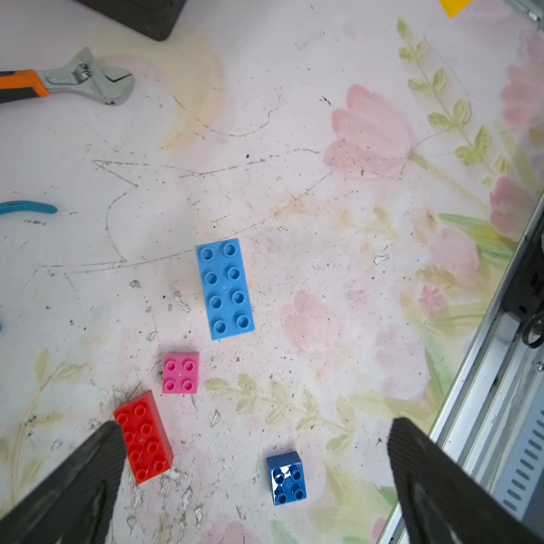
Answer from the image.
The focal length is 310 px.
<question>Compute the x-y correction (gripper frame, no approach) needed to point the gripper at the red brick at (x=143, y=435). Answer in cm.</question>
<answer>The sideways and vertical offset from the gripper's axis to the red brick at (x=143, y=435) is 10.1 centimetres to the left and 16.3 centimetres down.</answer>
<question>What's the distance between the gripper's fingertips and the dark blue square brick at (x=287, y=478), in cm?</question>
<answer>About 23.5 centimetres from the dark blue square brick at (x=287, y=478).</answer>
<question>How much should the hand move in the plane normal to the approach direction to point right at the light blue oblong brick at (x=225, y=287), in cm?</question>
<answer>In the gripper's frame, pointing the fingers straight at the light blue oblong brick at (x=225, y=287) calls for a shift of 2.2 centimetres to the left and 2.3 centimetres down.</answer>
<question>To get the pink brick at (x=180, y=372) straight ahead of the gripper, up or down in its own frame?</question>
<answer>For pointing at the pink brick at (x=180, y=372), the required vertical shift in the gripper's own frame is down.</answer>
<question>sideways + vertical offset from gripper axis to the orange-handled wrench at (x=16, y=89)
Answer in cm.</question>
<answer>The alignment correction needed for the orange-handled wrench at (x=16, y=89) in the gripper frame is 22.7 centimetres to the left and 9.6 centimetres up.</answer>
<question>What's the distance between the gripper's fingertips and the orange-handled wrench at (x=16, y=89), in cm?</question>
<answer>About 36.2 centimetres from the orange-handled wrench at (x=16, y=89).</answer>
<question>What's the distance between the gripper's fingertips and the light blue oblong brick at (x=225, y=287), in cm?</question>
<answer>About 12.8 centimetres from the light blue oblong brick at (x=225, y=287).</answer>
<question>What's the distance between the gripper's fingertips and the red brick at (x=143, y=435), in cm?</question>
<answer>About 22.5 centimetres from the red brick at (x=143, y=435).</answer>
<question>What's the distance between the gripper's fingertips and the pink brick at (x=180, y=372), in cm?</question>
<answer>About 20.2 centimetres from the pink brick at (x=180, y=372).</answer>
